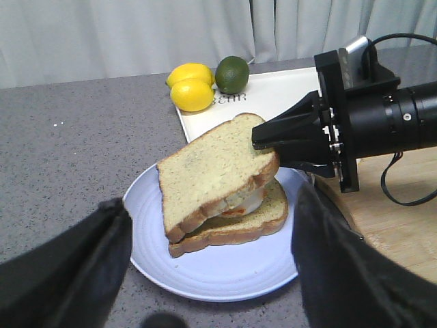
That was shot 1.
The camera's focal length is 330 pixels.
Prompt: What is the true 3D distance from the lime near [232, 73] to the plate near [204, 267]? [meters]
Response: Approximately 0.385 meters

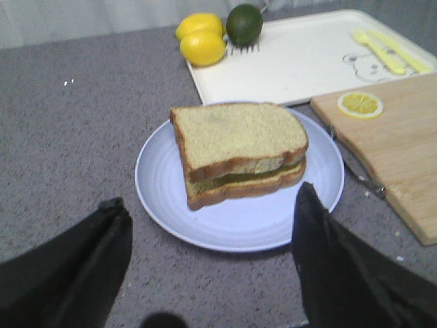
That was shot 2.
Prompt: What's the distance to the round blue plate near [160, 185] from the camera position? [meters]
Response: Approximately 0.375 meters

